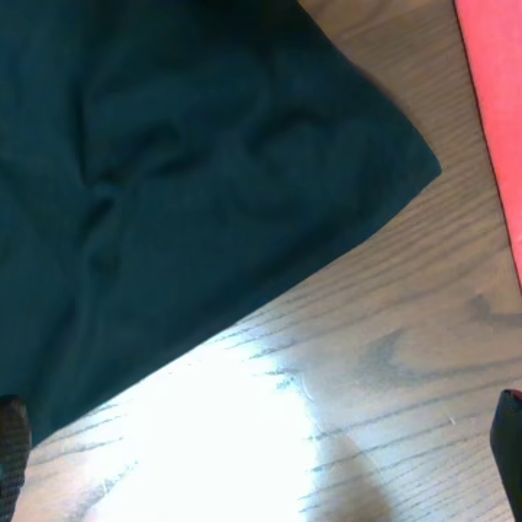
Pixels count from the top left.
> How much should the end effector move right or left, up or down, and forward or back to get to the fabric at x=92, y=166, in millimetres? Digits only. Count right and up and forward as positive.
(-98, +6, +202)
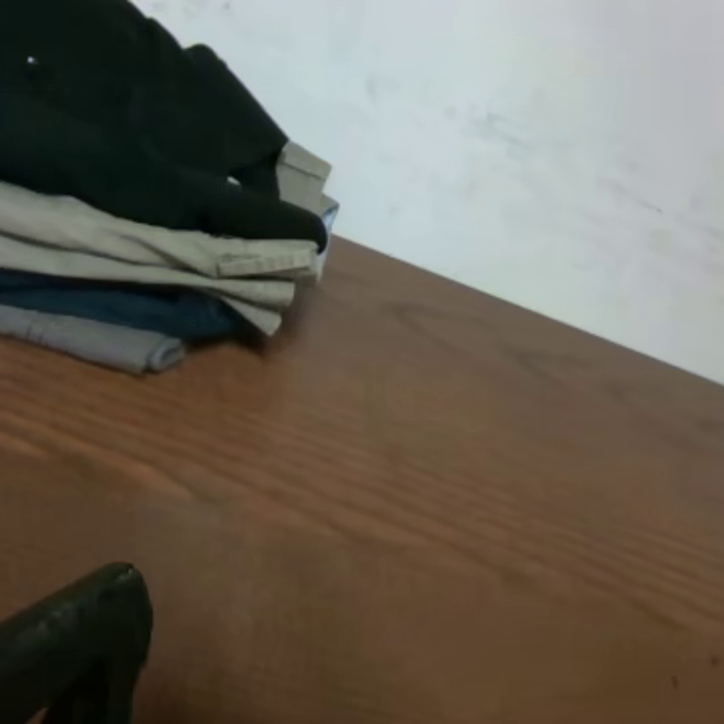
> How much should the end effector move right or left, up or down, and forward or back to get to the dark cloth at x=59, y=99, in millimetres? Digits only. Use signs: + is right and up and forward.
(-205, +48, +285)
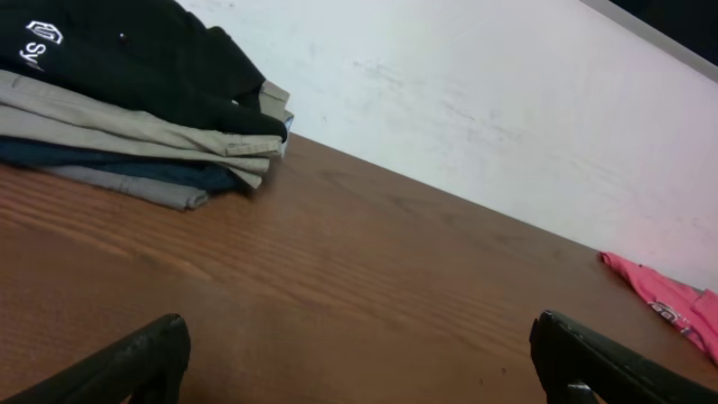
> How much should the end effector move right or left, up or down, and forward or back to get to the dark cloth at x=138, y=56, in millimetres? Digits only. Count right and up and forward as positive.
(-206, +47, +286)
